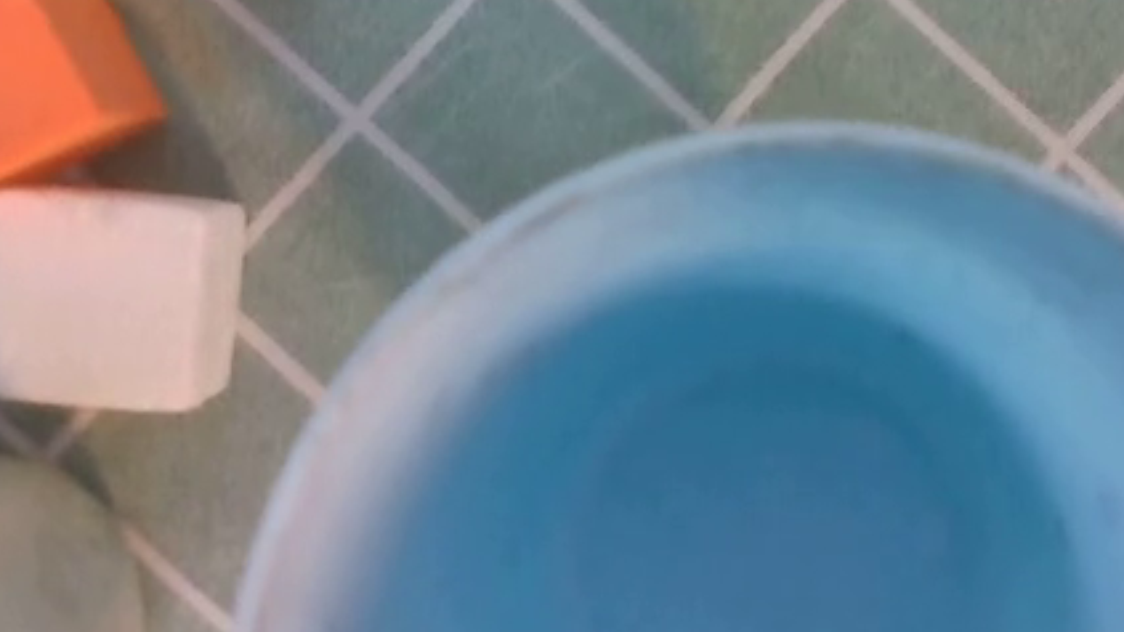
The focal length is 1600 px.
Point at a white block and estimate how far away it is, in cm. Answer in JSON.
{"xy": [104, 298], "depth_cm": 24.8}
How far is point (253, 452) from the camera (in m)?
0.277
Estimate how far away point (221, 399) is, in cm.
27.7
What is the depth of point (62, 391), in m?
0.248
